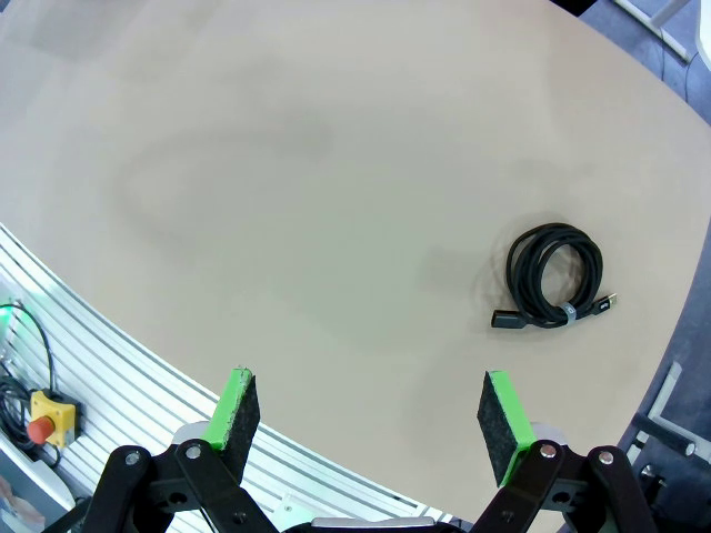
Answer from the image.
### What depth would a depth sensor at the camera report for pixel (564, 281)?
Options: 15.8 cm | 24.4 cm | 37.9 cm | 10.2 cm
37.9 cm

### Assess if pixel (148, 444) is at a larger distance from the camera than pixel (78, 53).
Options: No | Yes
Yes

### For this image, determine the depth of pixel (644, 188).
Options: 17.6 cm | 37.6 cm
37.6 cm

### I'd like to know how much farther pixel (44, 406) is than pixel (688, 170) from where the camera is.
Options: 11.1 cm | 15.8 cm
11.1 cm

